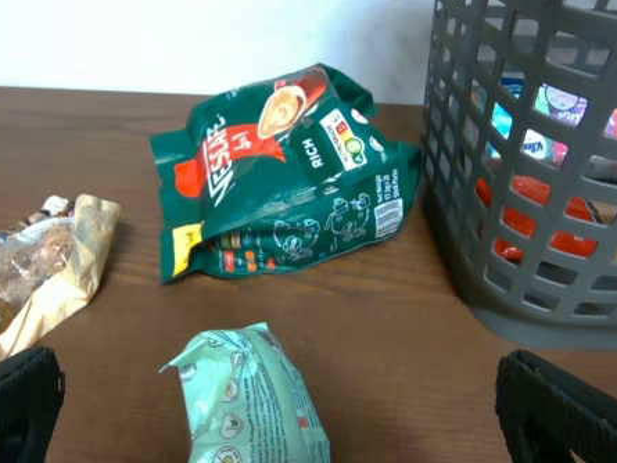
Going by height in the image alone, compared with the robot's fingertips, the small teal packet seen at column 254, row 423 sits lower.
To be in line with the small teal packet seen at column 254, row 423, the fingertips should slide 10 mm to the left.
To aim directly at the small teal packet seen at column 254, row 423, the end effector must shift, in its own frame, down.
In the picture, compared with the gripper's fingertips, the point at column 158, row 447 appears lower.
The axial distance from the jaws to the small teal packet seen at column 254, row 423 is 69 mm.
